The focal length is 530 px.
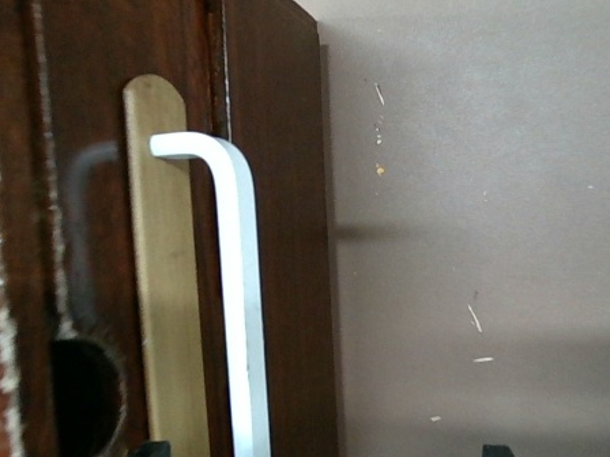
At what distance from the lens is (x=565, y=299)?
27.0cm

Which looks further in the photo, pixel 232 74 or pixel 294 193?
pixel 294 193

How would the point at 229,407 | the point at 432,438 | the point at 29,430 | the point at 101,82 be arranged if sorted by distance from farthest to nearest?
the point at 432,438
the point at 229,407
the point at 101,82
the point at 29,430

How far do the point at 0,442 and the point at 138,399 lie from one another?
0.04 metres

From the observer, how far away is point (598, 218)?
262 mm

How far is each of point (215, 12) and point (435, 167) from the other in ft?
0.47

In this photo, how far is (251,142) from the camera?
0.777 feet

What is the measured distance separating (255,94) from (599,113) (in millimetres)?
175

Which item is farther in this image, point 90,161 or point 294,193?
point 294,193

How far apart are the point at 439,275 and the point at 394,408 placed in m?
0.09

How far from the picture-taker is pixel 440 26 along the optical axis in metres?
0.29

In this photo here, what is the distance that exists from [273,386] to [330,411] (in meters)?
0.08

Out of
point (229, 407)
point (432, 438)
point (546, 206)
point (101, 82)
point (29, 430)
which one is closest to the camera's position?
point (29, 430)

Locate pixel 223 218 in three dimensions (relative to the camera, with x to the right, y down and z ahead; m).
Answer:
(-0.025, -0.003, 0.171)

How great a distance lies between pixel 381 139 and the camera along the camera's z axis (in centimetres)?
31.0

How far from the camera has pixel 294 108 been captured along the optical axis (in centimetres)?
28.3

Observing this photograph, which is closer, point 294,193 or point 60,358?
point 60,358

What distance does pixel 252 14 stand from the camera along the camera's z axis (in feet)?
0.80

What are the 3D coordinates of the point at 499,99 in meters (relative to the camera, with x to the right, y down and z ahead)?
(0.106, -0.070, 0.282)

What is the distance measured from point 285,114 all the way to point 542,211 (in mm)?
146

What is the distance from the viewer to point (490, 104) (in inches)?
11.17

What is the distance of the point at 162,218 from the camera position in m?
0.18

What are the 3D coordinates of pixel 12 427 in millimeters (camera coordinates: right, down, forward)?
(-75, 51, 141)
